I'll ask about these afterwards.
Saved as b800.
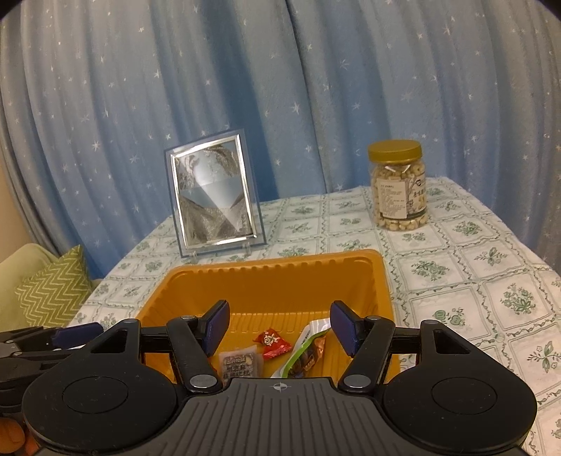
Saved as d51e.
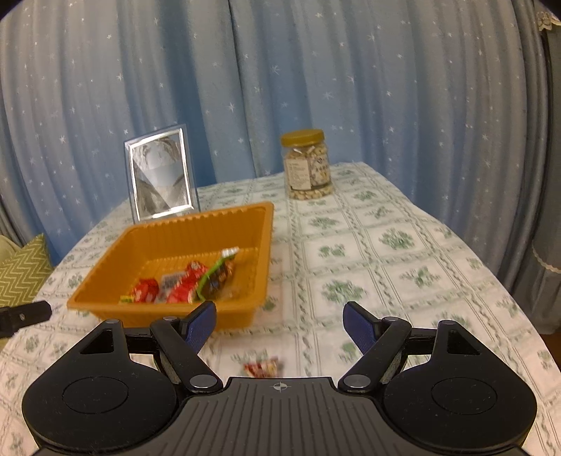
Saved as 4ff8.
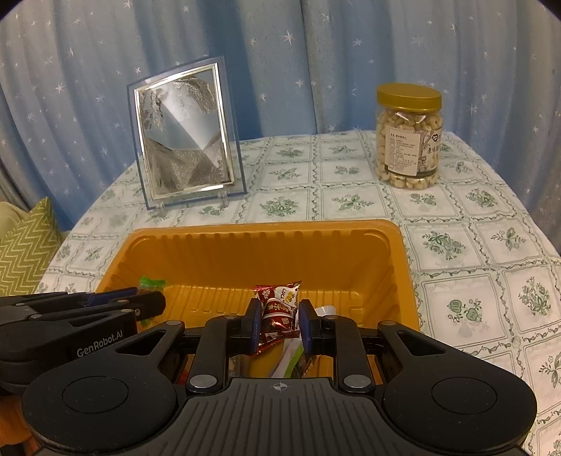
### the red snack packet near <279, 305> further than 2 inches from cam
Yes.

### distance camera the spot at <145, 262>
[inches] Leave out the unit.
10.3

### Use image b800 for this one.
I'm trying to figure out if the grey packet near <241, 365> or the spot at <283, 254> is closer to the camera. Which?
grey packet near <241, 365>

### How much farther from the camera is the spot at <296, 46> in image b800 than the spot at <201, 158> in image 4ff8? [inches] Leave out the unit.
5.3

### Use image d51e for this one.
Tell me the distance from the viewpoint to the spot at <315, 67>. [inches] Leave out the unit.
25.4

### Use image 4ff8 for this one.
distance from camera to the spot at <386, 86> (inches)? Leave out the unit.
12.0

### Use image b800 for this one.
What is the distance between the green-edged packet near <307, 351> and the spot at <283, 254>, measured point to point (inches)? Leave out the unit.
8.9

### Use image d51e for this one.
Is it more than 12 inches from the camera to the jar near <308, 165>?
Yes.

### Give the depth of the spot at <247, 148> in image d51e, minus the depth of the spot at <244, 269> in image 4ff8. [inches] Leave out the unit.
19.8

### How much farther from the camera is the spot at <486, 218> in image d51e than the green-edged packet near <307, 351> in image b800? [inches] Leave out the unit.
27.8

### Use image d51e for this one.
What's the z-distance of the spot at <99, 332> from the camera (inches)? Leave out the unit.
2.8

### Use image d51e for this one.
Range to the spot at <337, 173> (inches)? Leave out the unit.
26.8

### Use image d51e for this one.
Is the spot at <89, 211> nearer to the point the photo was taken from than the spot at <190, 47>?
No.

